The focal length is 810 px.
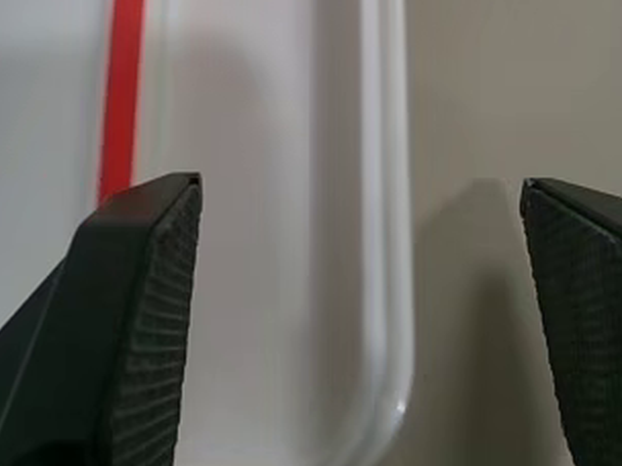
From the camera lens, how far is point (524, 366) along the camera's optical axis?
10.6cm

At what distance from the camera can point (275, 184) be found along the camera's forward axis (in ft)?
0.392

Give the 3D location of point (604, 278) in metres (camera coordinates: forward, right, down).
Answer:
(0.078, 0.028, 0.004)

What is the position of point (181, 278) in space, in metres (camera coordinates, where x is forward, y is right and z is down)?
(0.086, -0.014, 0.005)

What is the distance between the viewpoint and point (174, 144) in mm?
125

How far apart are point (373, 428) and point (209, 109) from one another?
0.179 feet

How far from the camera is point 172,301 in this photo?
0.268 feet

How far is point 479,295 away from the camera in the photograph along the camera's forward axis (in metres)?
0.108

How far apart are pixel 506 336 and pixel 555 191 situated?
2.3cm

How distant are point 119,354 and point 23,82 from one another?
0.265ft

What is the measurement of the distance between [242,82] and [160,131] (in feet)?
0.050

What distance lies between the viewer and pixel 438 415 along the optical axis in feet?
0.352

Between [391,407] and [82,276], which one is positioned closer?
[82,276]

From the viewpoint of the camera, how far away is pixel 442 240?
0.365ft

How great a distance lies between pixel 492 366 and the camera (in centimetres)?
10.6

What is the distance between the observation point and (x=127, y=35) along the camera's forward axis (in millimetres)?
129

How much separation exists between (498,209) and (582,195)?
0.020 m

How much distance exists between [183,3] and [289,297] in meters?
0.053

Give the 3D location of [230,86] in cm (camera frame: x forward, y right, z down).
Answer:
(12.5, -1.3, -2.3)
